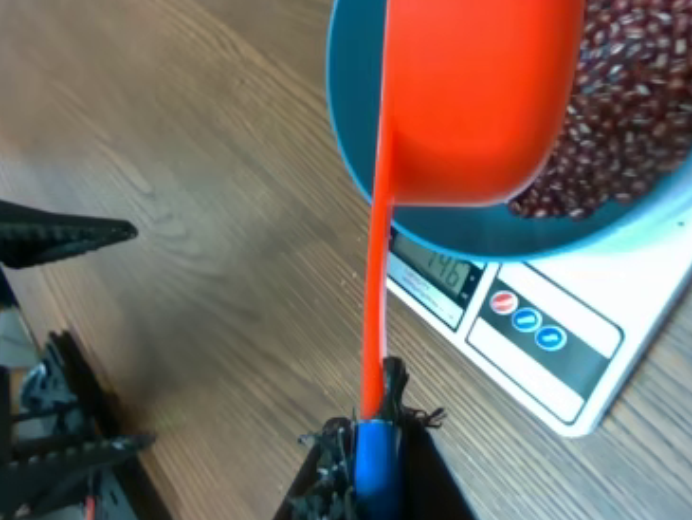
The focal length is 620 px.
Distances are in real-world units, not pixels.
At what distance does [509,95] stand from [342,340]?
30.6 cm

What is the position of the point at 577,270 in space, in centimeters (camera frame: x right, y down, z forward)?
(10.2, 0.5, 26.4)

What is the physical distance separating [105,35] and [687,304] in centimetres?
60.0

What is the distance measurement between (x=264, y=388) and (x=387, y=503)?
0.387 m

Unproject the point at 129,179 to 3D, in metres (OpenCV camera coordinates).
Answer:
(-0.201, -0.076, 0.589)

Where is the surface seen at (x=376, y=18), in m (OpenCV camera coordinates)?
(0.014, -0.106, 0.265)

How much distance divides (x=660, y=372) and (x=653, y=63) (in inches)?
5.20

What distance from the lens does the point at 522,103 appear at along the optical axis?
0.335 feet

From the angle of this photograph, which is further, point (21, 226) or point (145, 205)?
point (145, 205)

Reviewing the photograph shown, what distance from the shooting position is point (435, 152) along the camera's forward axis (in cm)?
10.6

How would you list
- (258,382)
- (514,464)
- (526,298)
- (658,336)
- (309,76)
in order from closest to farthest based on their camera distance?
(658,336) < (526,298) < (514,464) < (309,76) < (258,382)

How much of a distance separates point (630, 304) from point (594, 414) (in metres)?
0.053

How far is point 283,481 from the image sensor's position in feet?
1.418

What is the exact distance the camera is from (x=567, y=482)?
0.954 ft

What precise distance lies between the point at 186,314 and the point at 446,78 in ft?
1.470

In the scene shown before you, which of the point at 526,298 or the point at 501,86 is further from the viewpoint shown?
the point at 526,298

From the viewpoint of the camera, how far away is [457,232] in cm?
23.6

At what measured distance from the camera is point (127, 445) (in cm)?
26.9

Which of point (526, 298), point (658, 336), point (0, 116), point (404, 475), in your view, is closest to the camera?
point (404, 475)

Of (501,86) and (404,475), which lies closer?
(404,475)

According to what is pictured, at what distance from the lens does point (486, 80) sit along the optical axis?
0.101 metres

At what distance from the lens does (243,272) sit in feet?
1.530

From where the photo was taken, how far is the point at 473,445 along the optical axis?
0.327 metres
